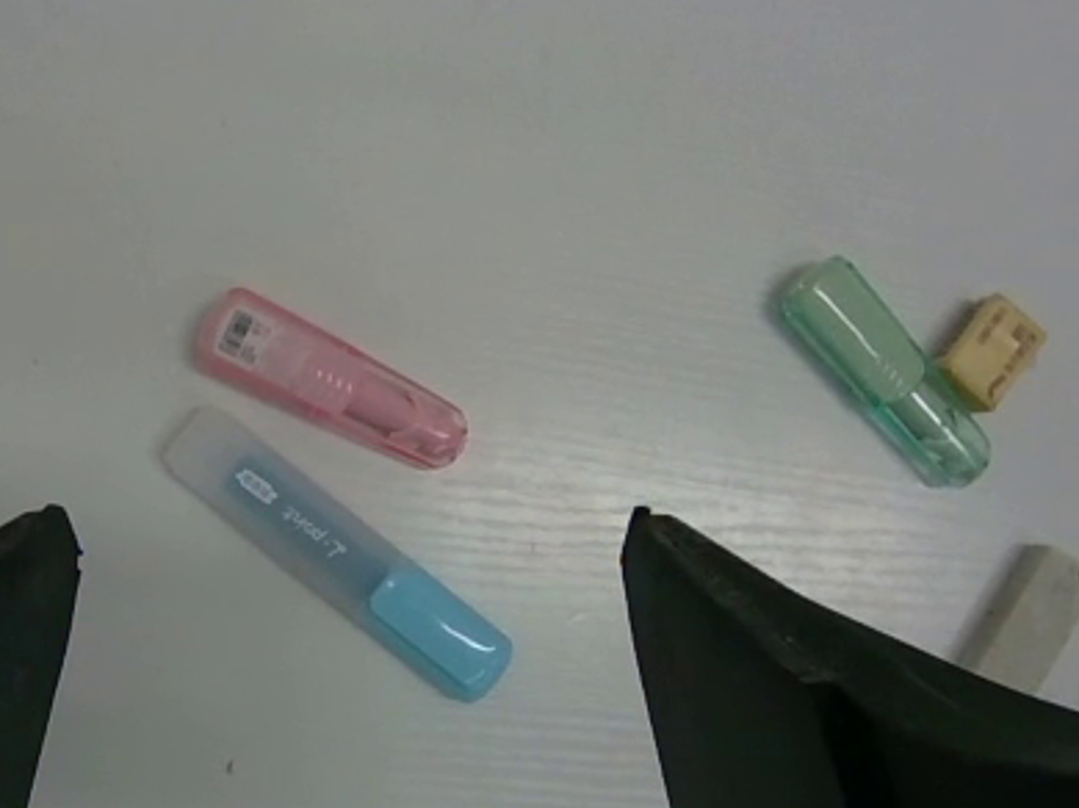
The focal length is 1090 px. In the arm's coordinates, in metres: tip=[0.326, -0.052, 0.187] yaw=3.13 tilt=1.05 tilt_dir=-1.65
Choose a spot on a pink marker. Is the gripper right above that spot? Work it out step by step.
Pink marker: pixel (253, 344)
Going straight down, the gripper lands at: (305, 570)
Gap right in the image: about -0.016 m
Gap up in the image: about 0.066 m
Image right, in the arm's axes = (cos(yaw), sin(yaw)) = (cos(3.13), sin(3.13)) = (-1.000, 0.012)
Image up, in the arm's axes = (-sin(yaw), cos(yaw)) = (-0.012, -1.000)
Move = gap right * image right + gap up * image up = -0.016 * (-1.000, 0.012) + 0.066 * (-0.012, -1.000) = (0.015, -0.066) m
Goal = tip + move = (0.326, -0.052) + (0.015, -0.066) = (0.341, -0.118) m
Distance to move = sqrt(0.015^2 + (-0.066)^2) = 0.068 m
Lined up (within 0.02 m)? 0.068 >= 0.02, so no
